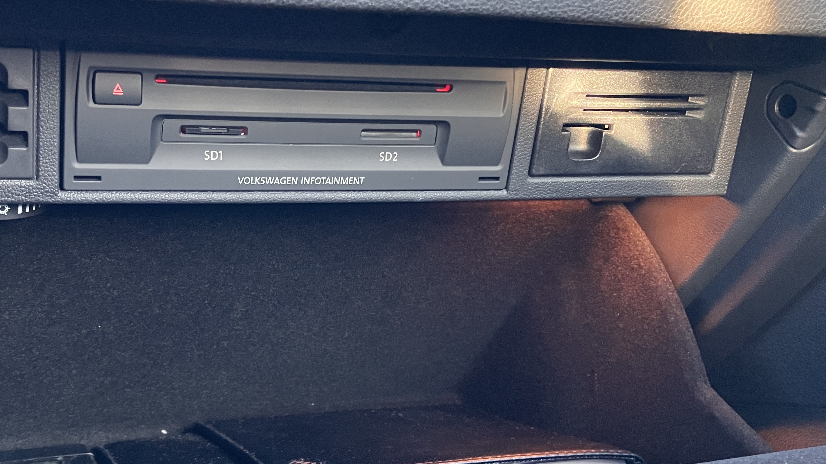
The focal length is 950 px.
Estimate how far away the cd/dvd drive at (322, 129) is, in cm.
42.6
